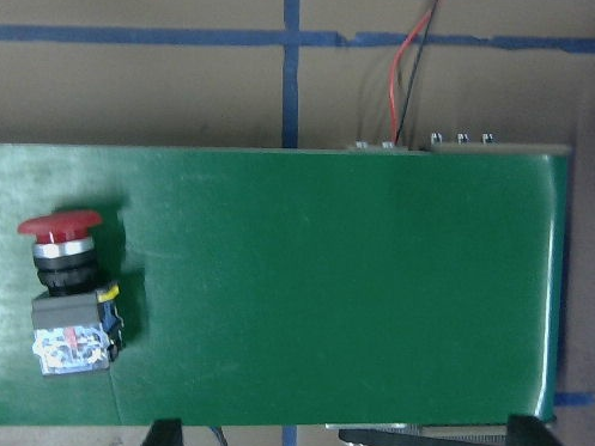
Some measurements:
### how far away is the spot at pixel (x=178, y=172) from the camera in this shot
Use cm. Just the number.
29.4

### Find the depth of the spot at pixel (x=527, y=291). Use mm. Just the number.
310

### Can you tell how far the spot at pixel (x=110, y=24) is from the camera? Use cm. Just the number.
35.4

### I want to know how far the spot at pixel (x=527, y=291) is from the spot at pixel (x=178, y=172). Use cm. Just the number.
20.2

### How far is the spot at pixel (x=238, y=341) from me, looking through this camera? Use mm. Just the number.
305

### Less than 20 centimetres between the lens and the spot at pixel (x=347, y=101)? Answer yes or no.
no

